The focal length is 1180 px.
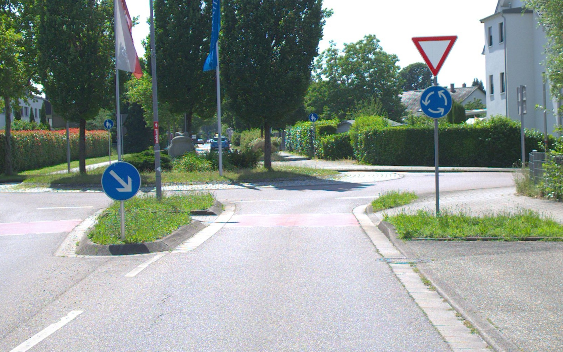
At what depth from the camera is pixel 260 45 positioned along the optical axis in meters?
41.9

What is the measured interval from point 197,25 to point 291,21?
760 cm

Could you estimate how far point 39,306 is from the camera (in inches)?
449

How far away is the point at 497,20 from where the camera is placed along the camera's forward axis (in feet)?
228

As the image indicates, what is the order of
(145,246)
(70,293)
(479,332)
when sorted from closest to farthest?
1. (479,332)
2. (70,293)
3. (145,246)

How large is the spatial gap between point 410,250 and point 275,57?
988 inches

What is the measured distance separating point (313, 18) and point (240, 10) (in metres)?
2.68

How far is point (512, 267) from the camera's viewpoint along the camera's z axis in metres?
14.7

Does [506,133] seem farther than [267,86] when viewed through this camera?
Yes

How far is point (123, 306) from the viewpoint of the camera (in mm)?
11246

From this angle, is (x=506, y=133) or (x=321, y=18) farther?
(x=506, y=133)

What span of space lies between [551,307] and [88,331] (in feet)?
14.0

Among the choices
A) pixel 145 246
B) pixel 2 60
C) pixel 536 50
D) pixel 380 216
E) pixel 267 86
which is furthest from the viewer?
pixel 536 50

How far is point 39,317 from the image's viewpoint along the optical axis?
10.7 metres

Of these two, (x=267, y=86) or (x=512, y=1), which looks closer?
(x=267, y=86)

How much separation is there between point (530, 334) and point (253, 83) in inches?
1297

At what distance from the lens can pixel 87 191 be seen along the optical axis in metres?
36.7

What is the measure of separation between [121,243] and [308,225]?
6015mm

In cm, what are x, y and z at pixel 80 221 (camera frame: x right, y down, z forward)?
(-437, 98, 2549)

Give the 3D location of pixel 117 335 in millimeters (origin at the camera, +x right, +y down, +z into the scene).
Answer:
(-1344, 1294, 9639)

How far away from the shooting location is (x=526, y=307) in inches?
437

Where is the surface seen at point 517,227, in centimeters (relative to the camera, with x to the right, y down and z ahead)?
(366, 80, 1829)

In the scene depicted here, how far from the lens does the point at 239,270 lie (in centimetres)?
1476
